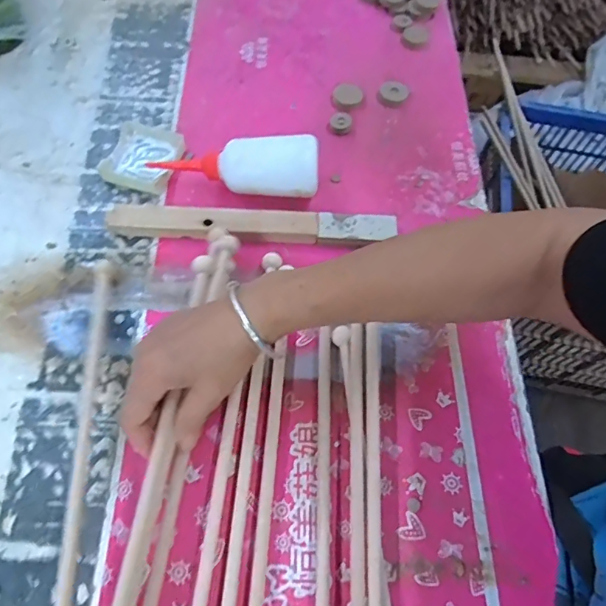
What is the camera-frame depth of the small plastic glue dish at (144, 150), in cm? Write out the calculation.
Edge pixels: (97, 166), (167, 186)
True size across the line of sight ≈ 8.2 cm
Size in the image = √((167 − 97)² + (186 − 166)²) = 73 px
Focal length ≈ 470 px
Depth = focal length × true size / size in the image = 470 × 8.2 / 73 = 52.8 cm
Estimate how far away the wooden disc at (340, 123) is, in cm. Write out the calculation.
Edge pixels: (328, 123), (352, 123)
True size across the line of sight ≈ 2.8 cm
Size in the image = 352 − 328 = 24 px
Depth = focal length × true size / size in the image = 470 × 2.8 / 24 = 54.8 cm
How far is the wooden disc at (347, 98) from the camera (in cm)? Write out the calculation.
Edge pixels: (331, 96), (363, 96)
True size across the line of sight ≈ 3.9 cm
Size in the image = 363 − 331 = 32 px
Depth = focal length × true size / size in the image = 470 × 3.9 / 32 = 57.3 cm
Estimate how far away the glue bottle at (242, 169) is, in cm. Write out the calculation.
Edge pixels: (145, 165), (318, 165)
True size across the line of sight ≈ 17.9 cm
Size in the image = 318 − 145 = 173 px
Depth = focal length × true size / size in the image = 470 × 17.9 / 173 = 48.6 cm
